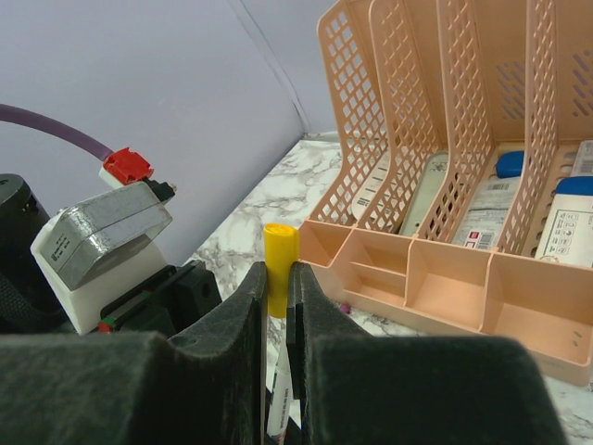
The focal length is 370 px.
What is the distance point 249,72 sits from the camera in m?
0.779

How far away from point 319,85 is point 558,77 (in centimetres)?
44.2

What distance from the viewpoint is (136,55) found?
24.98 inches

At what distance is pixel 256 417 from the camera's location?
0.325 feet

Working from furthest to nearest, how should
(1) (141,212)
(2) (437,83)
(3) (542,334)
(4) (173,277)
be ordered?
(2) (437,83), (3) (542,334), (4) (173,277), (1) (141,212)

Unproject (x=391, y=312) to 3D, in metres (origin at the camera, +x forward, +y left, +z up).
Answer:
(0.422, -0.108, -0.103)

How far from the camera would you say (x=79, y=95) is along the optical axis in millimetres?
593

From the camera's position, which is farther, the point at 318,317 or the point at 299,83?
the point at 299,83

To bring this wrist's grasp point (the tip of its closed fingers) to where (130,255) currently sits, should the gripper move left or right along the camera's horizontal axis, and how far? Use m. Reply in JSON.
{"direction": "left", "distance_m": 0.077}

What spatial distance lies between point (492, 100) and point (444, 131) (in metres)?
0.092

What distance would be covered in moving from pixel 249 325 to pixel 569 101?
0.524 meters

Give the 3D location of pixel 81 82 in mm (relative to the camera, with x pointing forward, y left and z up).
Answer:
(592, 356, 231)

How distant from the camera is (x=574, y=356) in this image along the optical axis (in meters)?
0.327

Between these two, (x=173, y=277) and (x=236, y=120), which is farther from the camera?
(x=236, y=120)

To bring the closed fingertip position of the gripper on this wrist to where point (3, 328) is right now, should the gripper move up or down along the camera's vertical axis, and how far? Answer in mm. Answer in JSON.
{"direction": "down", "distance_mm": 41}

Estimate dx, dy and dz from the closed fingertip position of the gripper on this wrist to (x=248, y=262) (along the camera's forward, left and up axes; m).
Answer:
(0.495, 0.080, -0.050)

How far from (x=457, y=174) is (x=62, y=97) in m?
0.609

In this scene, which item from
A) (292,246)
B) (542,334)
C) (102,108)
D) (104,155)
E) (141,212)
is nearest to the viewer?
(292,246)

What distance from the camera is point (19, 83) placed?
54.3 centimetres

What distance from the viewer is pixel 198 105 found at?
2.379 ft

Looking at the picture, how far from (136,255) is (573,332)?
385 millimetres

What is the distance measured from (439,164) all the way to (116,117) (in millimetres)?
541

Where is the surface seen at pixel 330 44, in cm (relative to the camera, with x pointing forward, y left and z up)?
(48.6, -4.3, 24.1)

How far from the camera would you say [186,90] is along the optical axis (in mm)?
703

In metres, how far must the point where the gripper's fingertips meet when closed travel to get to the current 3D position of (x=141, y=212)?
0.066

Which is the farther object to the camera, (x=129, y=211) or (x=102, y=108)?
(x=102, y=108)

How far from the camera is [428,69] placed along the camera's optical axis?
0.508 meters
